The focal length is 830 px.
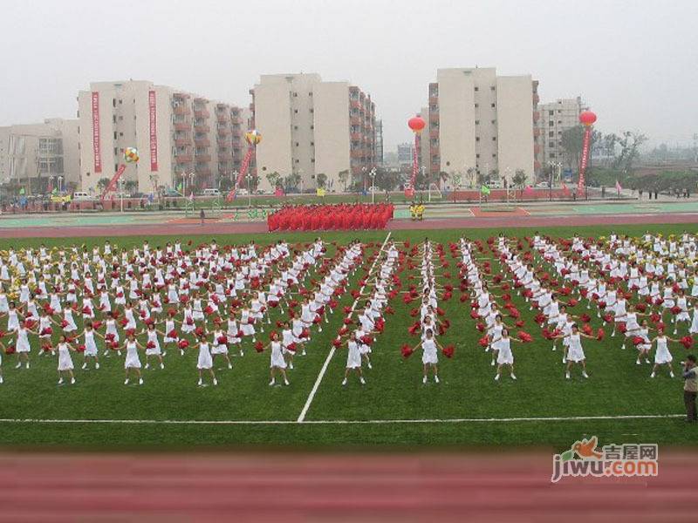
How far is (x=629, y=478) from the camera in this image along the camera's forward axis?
6.82 meters

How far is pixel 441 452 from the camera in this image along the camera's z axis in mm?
7113

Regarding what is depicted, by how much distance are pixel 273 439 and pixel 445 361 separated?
5.85 meters

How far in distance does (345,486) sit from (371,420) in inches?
302

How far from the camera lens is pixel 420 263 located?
3012 centimetres

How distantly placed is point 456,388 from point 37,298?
49.6 ft

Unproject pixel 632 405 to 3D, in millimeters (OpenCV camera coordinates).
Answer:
(4855, 2468, 14188)

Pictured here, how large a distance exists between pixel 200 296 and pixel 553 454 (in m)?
16.9

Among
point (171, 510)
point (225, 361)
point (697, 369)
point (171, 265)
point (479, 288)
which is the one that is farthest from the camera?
point (171, 265)

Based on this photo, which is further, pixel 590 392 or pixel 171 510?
pixel 590 392

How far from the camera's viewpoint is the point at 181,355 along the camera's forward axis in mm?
19203

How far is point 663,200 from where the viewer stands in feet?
232

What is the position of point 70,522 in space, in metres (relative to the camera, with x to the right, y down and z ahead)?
(-1.99, 1.86, 5.92)

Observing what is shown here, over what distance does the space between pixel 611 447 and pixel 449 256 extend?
25.1 meters

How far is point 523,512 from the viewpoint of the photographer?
5762 mm

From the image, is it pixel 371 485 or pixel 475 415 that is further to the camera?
pixel 475 415

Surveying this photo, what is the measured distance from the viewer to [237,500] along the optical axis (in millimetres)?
6160

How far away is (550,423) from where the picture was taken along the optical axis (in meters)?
13.4

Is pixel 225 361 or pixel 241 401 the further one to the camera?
pixel 225 361

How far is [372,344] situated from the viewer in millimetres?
19297

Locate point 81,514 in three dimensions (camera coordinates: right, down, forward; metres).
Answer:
(-1.94, 1.84, 6.02)

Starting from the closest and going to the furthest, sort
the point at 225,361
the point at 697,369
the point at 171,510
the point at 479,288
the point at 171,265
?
1. the point at 171,510
2. the point at 697,369
3. the point at 225,361
4. the point at 479,288
5. the point at 171,265

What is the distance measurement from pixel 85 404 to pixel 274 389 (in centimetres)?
351
